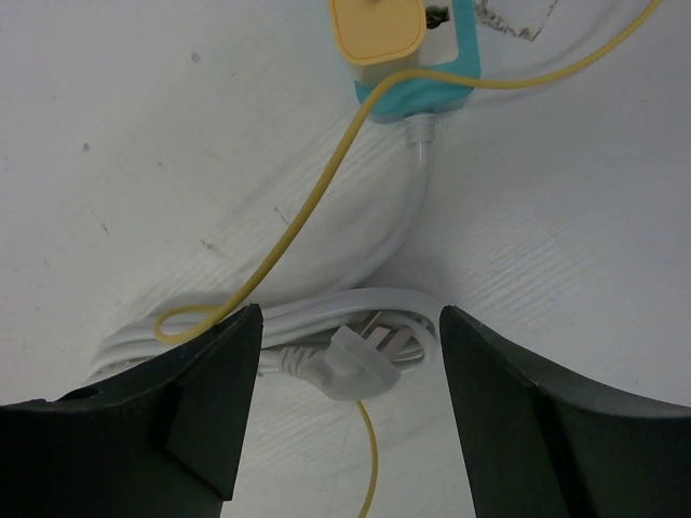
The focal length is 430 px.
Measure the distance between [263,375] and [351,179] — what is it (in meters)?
0.117

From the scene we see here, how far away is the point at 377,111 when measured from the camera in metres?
0.185

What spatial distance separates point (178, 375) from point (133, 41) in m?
0.194

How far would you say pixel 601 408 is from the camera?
2.42 inches

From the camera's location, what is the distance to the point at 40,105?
219 mm

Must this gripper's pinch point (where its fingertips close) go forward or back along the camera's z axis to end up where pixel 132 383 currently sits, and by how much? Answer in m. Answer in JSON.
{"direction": "back", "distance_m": 0.069}

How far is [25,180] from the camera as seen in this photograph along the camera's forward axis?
0.228m

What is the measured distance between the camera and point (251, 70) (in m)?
0.203

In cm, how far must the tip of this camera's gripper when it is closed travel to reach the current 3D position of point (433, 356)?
7.6

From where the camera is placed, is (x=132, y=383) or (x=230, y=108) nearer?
(x=132, y=383)

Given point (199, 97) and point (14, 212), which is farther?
point (14, 212)

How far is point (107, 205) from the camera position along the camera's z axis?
0.742 ft

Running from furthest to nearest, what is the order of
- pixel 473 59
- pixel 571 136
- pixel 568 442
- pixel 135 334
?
1. pixel 135 334
2. pixel 571 136
3. pixel 473 59
4. pixel 568 442

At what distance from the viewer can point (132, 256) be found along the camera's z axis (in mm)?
231

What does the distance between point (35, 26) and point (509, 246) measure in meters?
0.260

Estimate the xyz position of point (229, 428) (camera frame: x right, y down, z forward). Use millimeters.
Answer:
(-33, 43, 111)

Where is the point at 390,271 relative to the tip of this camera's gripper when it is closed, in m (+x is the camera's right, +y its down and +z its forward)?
(0.020, -0.015, 0.067)

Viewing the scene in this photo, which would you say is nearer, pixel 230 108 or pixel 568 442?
pixel 568 442

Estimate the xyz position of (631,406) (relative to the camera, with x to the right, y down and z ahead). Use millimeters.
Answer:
(41, 21, 63)

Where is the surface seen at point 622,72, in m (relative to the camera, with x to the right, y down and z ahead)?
(0.119, -0.085, 0.185)

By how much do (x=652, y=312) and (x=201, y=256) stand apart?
0.755 feet

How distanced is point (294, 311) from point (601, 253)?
5.93 inches

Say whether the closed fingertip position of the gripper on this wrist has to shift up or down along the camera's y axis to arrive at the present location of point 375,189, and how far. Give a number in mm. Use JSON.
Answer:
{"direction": "up", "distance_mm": 55}

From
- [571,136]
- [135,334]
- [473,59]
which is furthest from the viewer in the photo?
[135,334]

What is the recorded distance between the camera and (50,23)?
0.209 metres

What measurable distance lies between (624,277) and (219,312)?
20.3cm

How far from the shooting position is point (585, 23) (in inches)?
7.19
